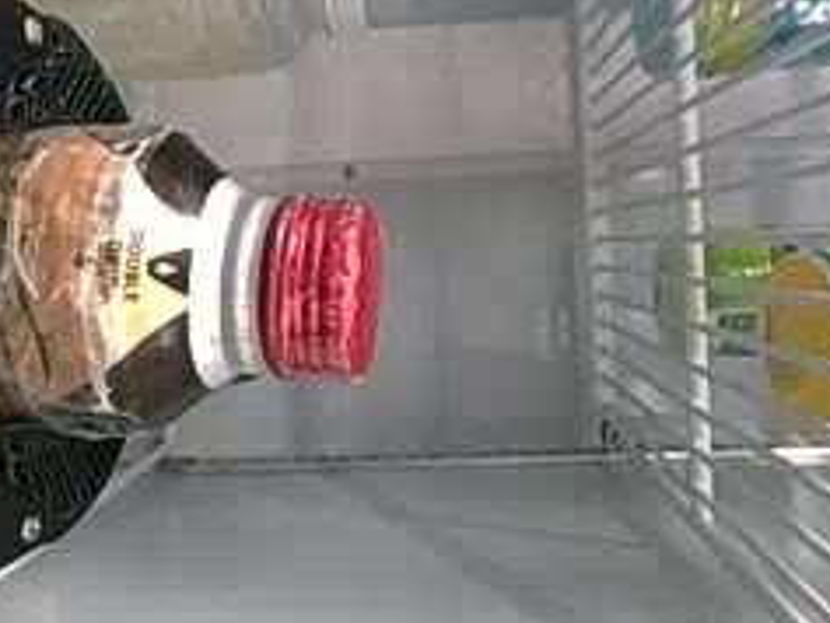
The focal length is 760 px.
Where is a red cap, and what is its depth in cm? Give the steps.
Pixel: (327, 288)
Edges: (318, 197), (318, 376)
Size in pixels = 376 - 197 = 179 px
Physical size ≈ 3.5 cm
Depth = focal length * physical size / size in pixels = 760 * 3.5 / 179 = 14.9 cm
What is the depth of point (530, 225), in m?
0.487
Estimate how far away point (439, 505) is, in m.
0.388
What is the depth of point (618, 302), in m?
0.426
